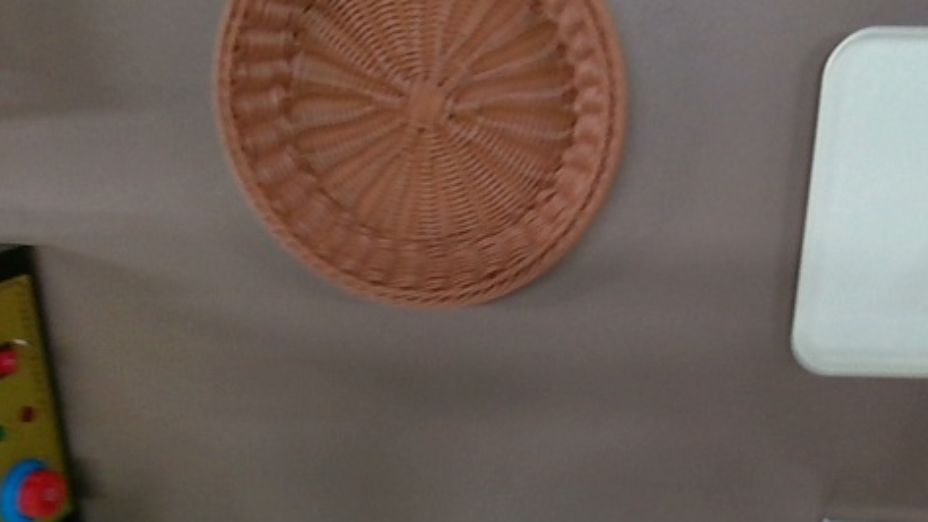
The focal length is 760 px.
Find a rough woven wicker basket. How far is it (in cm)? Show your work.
Position in the image: (424, 89)
Endpoints: (218, 90), (624, 90)
Size in the image = 624 - 218 = 406 px
Physical size ~ 28.6 cm
Depth = focal length * physical size / size in the image = 760 * 28.6 / 406 = 53.5 cm
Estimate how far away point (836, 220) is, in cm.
59.0
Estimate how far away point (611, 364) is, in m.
0.645
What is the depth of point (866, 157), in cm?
57.3
